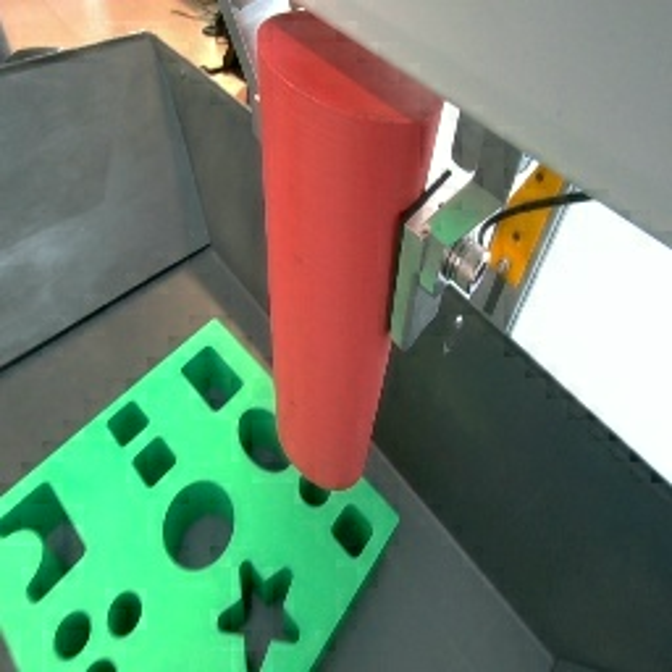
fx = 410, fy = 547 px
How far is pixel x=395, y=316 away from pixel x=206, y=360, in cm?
30.2cm
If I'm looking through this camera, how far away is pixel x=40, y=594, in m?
0.288m
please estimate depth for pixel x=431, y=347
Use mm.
350mm
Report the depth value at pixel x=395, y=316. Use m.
0.137m
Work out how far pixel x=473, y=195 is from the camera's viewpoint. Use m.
0.106m
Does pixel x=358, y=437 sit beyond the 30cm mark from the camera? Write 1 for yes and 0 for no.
0
